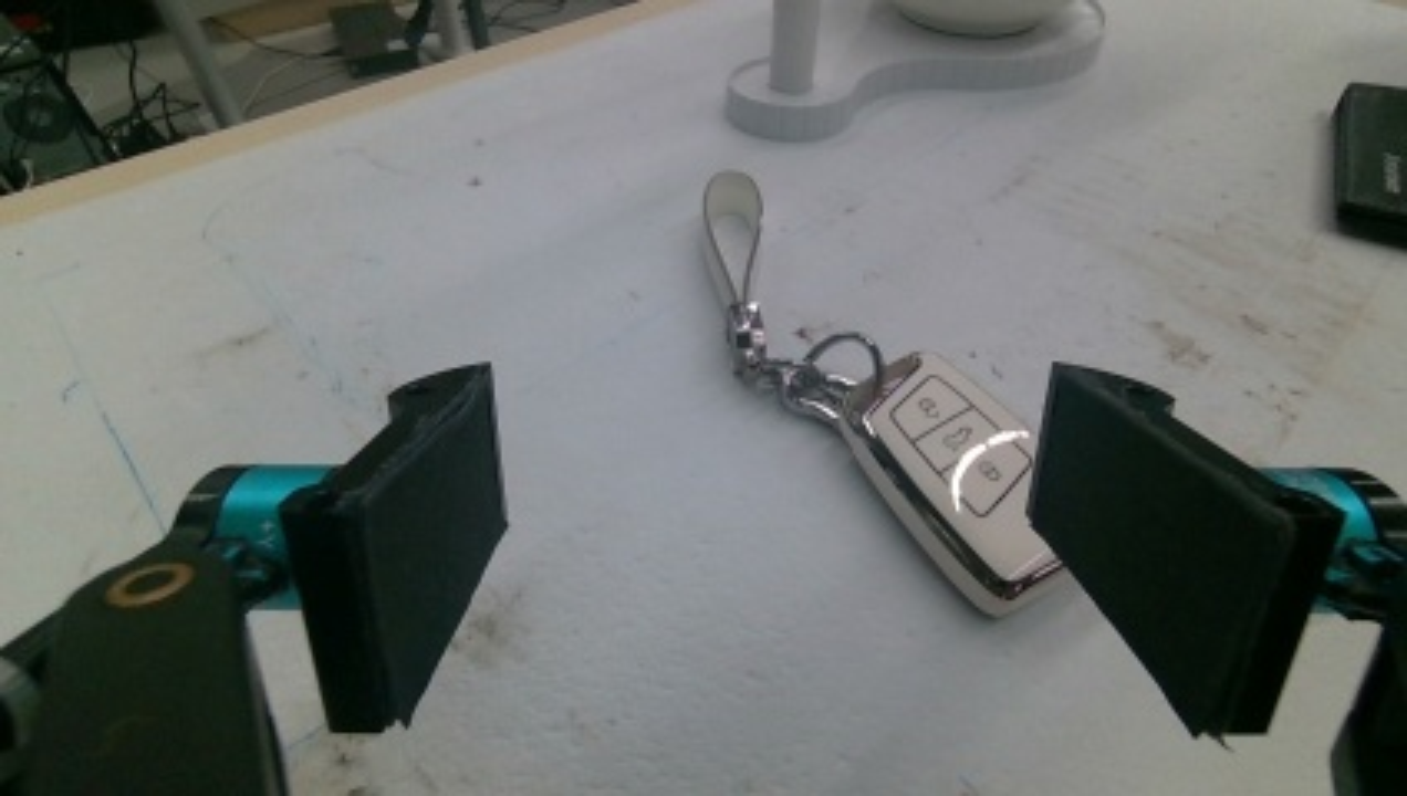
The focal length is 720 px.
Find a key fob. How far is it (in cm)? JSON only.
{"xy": [940, 446], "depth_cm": 17.0}
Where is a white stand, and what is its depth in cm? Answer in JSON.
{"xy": [871, 58], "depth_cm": 34.1}
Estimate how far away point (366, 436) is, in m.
0.190
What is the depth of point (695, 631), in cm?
15.3
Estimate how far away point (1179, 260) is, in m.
0.252
